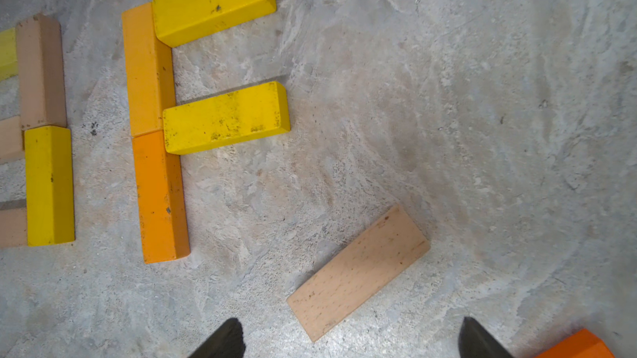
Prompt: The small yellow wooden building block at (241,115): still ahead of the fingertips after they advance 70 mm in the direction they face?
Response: yes

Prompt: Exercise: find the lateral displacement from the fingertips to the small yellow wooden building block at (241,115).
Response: left: 73 mm

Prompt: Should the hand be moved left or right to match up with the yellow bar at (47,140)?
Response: left

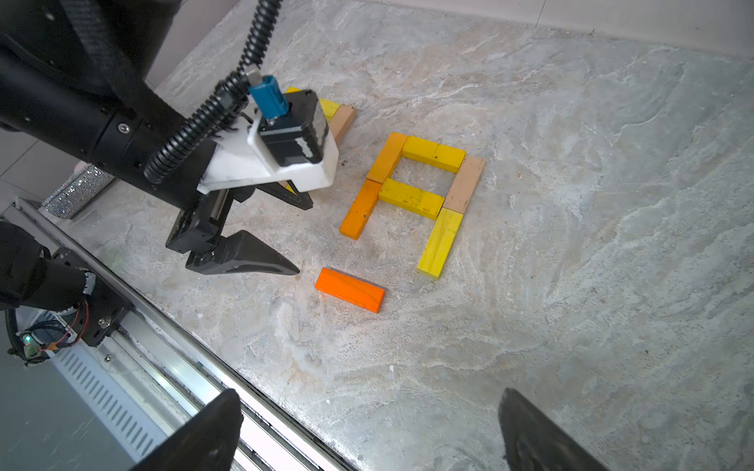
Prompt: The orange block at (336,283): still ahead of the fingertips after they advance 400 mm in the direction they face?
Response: no

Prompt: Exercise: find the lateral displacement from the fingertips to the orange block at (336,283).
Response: left: 41 mm

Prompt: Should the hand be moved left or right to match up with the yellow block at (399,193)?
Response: right

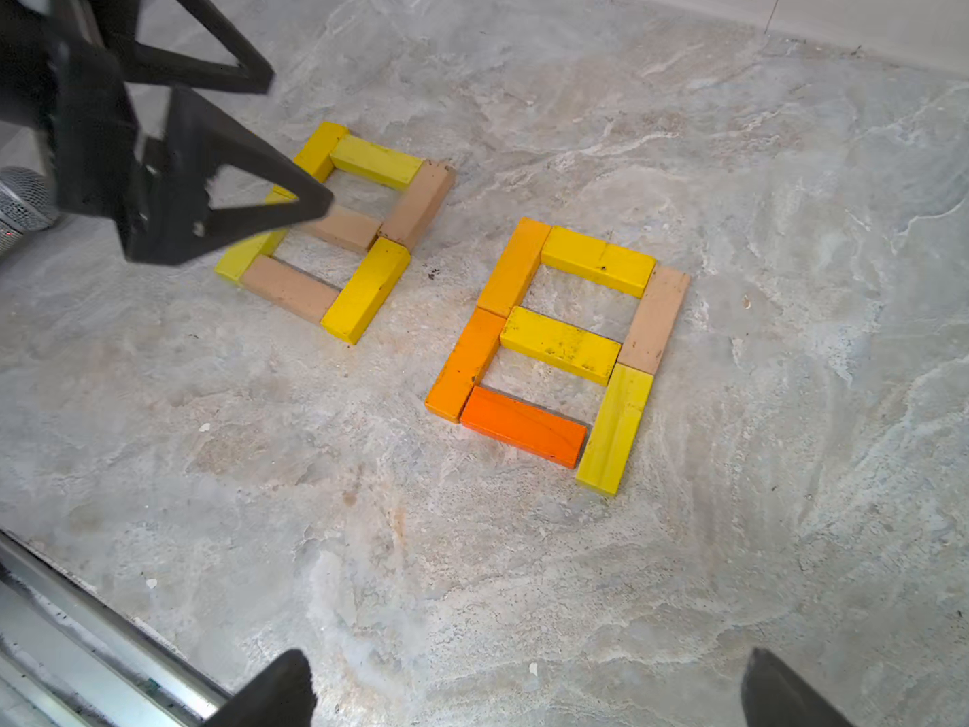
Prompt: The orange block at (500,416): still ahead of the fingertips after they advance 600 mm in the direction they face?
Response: no

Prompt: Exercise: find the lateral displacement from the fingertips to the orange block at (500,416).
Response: left: 17 mm

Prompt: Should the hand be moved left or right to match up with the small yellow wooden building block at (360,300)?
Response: left

